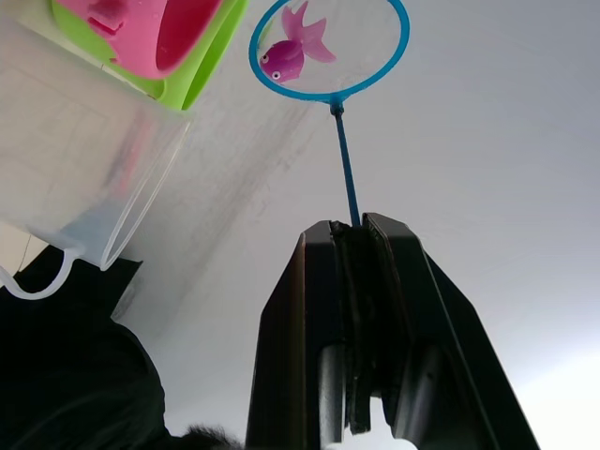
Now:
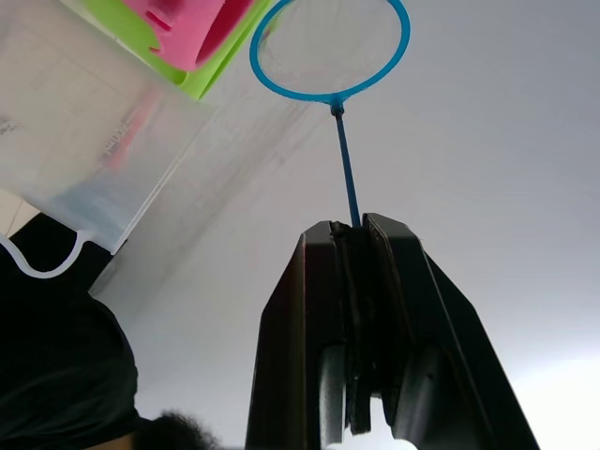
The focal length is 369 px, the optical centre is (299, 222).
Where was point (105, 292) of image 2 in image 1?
[126, 315]
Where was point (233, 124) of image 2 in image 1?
[234, 136]
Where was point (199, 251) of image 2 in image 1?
[214, 266]
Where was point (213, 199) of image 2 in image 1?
[222, 213]
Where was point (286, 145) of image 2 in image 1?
[289, 152]
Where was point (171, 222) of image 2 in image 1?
[183, 240]
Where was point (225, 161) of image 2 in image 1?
[230, 174]
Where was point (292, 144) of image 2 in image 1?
[295, 150]
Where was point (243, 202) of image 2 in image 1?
[252, 213]
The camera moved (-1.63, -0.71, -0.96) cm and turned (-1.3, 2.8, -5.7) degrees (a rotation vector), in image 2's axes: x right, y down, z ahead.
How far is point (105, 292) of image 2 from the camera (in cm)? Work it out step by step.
Match in image 1: (126, 315)
Lens distortion: small
With the camera's turn undone = (126, 315) rotated by (1.3, -2.8, 5.7) degrees = (96, 290)
Disparity in x = 96 - 105 = -9 px, too small to triangulate
Depth ≈ 95.4 cm
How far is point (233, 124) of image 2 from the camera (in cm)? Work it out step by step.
Match in image 1: (234, 136)
Lens distortion: small
With the camera's turn undone = (234, 136) rotated by (1.3, -2.8, 5.7) degrees = (224, 119)
Disparity in x = 224 - 233 = -9 px, too small to triangulate
Depth ≈ 80.3 cm
